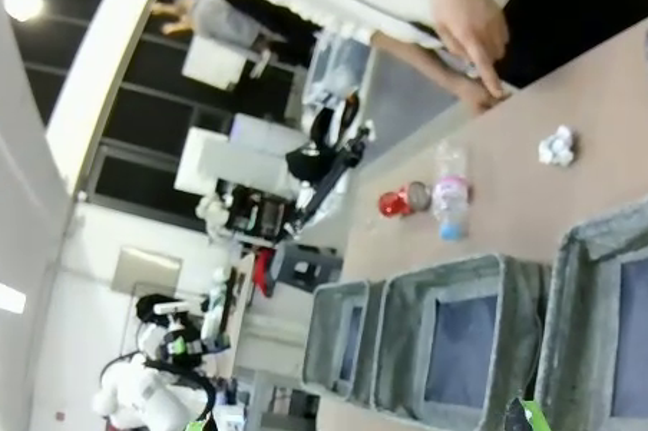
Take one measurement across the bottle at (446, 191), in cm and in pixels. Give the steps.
True span ~ 5.7 cm
Edge pixels: (433, 191), (469, 191)
Apparent span = 469 - 433 = 36 px
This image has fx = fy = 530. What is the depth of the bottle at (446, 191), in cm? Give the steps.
Depth = focal length * true span / apparent span = 530 * 5.7 / 36 = 83.9 cm
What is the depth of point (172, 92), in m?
5.774
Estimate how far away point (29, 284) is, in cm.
445.2
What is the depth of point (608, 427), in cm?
46.3
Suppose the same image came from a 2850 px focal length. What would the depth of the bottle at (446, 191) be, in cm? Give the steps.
Depth = focal length * true span / apparent span = 2850 * 5.7 / 36 = 451.2 cm
